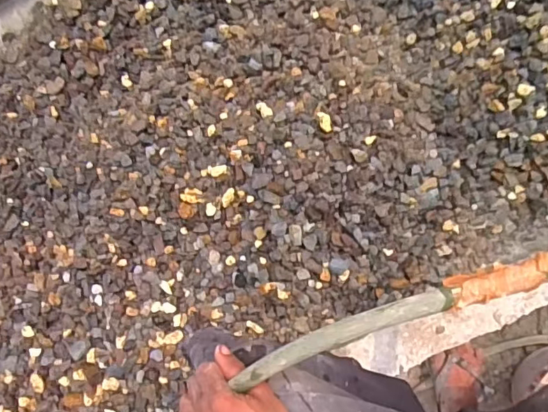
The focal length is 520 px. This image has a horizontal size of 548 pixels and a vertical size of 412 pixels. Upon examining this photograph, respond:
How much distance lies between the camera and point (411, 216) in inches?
37.28

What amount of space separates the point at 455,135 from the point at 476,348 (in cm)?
43.1

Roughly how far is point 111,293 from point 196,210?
0.24m

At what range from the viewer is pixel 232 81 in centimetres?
105.3

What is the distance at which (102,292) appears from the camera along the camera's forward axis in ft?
3.37

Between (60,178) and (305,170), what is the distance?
0.52m

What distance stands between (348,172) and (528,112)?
32.0 cm

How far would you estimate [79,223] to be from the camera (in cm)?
106.4

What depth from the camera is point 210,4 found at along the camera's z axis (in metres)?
1.07

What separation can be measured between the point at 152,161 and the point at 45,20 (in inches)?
15.69

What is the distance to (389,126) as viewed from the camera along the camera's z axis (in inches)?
38.81

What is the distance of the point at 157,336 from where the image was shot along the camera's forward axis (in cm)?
99.3

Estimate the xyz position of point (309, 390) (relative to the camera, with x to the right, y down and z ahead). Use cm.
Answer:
(3.3, 17.7, 48.1)

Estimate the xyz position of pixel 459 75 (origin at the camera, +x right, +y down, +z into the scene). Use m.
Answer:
(0.335, -0.233, 0.993)

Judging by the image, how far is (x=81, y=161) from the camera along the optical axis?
41.87 inches

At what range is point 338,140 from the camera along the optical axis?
96.8 centimetres

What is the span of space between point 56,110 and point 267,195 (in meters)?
0.50

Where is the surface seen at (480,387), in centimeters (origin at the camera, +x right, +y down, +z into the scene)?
(41.1, 36.6, 103.5)
